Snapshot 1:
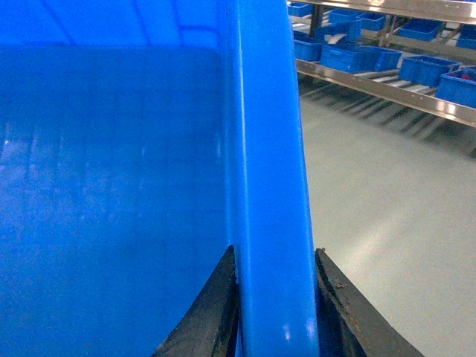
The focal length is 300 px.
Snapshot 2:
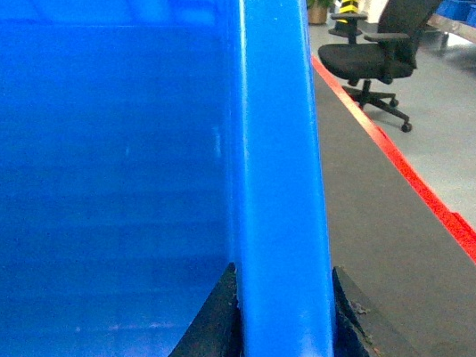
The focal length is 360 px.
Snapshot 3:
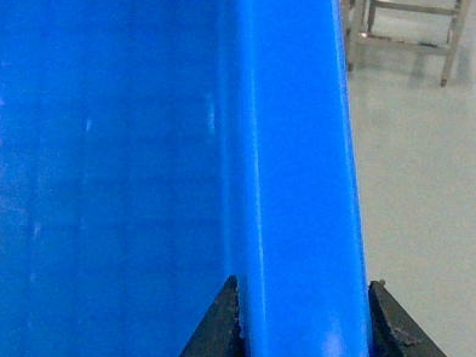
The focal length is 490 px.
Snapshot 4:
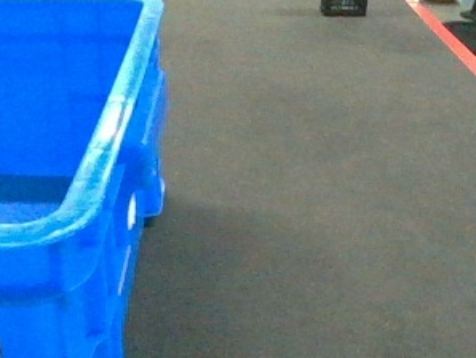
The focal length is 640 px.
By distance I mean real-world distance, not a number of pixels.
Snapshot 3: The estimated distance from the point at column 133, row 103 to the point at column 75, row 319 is 103 millimeters.
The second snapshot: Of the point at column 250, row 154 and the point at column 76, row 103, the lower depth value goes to the point at column 250, row 154.
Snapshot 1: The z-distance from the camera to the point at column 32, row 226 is 220 millimeters.
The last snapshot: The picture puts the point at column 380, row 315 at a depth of 430 millimeters.
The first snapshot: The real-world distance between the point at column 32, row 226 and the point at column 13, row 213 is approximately 18 millimeters.
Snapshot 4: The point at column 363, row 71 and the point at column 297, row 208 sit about 395 millimeters from each other.
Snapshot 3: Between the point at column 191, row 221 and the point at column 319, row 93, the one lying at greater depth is the point at column 191, row 221.
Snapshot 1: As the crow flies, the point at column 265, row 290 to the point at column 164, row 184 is 176 millimeters.
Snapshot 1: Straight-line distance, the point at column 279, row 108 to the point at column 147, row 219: 171 millimeters.
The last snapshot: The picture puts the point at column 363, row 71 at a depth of 887 millimeters.
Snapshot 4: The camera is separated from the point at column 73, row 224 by 216 millimeters.
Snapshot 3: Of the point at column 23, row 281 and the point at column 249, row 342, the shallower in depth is the point at column 249, row 342.
